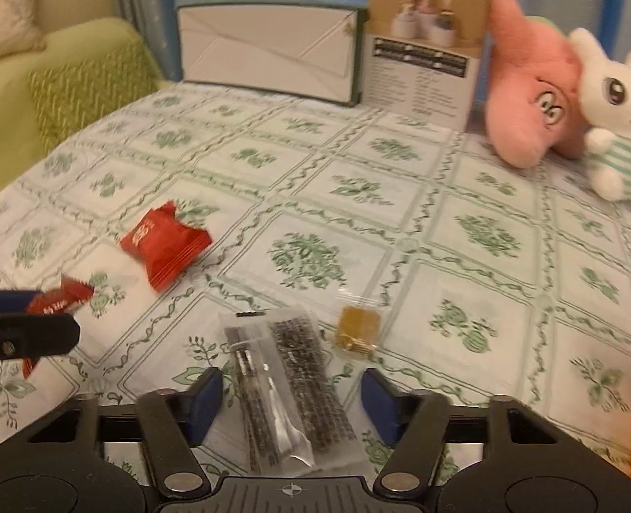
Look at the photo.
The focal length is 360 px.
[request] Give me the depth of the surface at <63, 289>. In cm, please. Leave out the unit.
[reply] 13.9
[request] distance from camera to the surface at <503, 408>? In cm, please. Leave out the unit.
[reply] 7.9
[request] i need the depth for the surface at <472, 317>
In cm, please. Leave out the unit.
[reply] 19.7
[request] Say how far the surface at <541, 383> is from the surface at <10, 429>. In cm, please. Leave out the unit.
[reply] 28.7
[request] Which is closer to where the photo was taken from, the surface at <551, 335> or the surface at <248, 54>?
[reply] surface at <551, 335>
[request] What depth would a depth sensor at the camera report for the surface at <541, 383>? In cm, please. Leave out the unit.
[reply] 16.5
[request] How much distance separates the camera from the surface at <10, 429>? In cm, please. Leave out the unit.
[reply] 12.8
